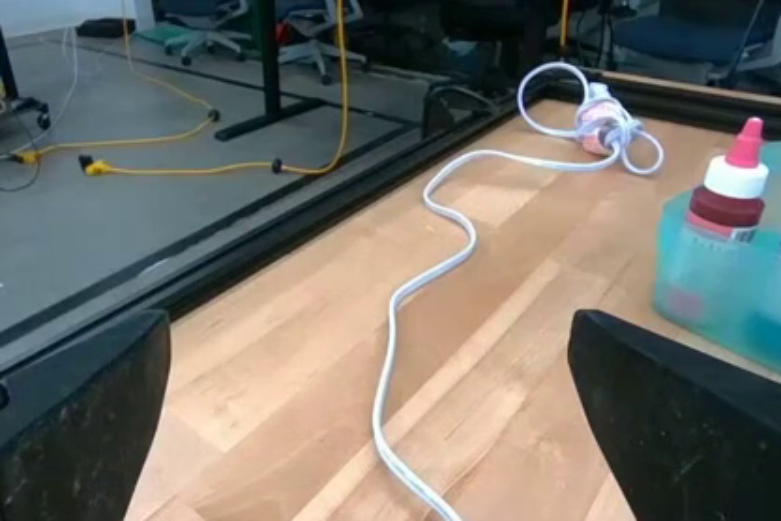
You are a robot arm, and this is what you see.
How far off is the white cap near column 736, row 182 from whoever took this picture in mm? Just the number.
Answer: 317
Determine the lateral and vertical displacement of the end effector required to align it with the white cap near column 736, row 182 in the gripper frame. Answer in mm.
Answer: right by 209; down by 26
